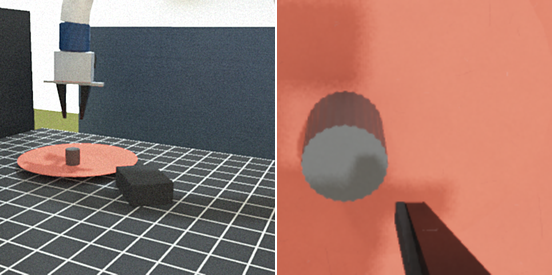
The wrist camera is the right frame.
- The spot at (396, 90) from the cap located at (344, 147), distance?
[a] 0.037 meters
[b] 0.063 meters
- [a] 0.037 meters
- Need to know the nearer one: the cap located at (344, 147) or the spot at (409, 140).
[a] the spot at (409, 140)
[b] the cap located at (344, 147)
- [b] the cap located at (344, 147)
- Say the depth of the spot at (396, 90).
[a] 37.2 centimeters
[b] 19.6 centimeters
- [b] 19.6 centimeters
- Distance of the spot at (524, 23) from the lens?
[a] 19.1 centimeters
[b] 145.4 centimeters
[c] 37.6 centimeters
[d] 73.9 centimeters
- [a] 19.1 centimeters
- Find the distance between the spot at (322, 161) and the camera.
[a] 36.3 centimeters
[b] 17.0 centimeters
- [b] 17.0 centimeters
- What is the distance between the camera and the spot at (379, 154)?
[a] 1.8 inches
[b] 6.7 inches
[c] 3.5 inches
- [b] 6.7 inches
